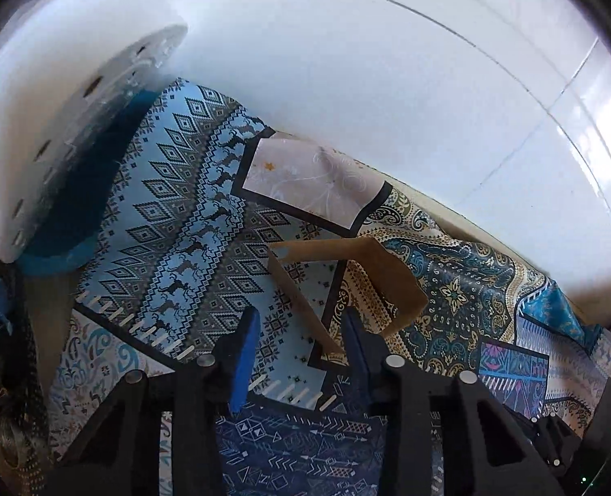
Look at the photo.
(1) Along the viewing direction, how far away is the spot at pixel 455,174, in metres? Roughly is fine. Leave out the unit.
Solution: 0.14
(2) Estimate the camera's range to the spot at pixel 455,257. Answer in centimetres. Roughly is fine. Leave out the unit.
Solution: 17
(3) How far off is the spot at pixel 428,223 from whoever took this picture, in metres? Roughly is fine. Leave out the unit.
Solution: 0.16
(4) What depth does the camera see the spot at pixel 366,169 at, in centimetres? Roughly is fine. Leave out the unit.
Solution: 16
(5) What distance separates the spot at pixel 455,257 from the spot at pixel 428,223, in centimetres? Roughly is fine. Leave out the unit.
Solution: 4
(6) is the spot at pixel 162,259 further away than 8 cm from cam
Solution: yes
